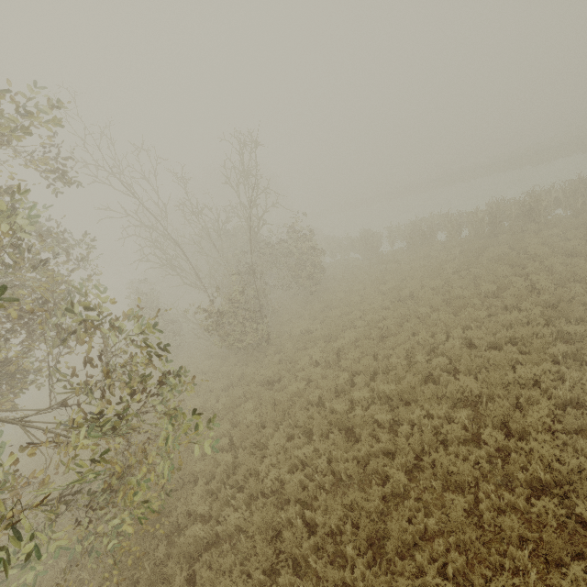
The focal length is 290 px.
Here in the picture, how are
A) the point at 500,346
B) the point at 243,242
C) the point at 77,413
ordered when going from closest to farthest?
the point at 77,413
the point at 500,346
the point at 243,242

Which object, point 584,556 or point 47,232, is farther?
point 47,232

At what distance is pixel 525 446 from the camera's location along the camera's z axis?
575 centimetres

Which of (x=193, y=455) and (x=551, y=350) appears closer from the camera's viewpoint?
(x=551, y=350)

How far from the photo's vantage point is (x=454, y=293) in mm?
12500

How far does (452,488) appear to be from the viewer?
605 cm

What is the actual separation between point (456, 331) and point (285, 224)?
11.4 meters

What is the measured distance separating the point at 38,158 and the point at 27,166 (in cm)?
61

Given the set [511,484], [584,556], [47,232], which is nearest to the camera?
[584,556]

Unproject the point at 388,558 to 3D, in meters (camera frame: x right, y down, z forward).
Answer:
(1.74, 4.85, 5.38)

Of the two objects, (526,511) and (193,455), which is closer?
(526,511)

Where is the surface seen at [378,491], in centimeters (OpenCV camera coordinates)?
(185, 431, 639)

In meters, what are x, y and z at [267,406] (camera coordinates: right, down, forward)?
(-0.92, 3.99, 10.34)

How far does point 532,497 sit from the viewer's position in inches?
197

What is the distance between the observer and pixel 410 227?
22531mm

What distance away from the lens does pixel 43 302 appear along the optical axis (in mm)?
5793

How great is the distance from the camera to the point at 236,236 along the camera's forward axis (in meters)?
20.9

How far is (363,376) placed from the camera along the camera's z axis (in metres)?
9.75

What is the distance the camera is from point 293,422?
9.23 metres

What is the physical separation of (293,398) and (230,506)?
3.33 metres

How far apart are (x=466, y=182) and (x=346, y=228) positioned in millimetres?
17054
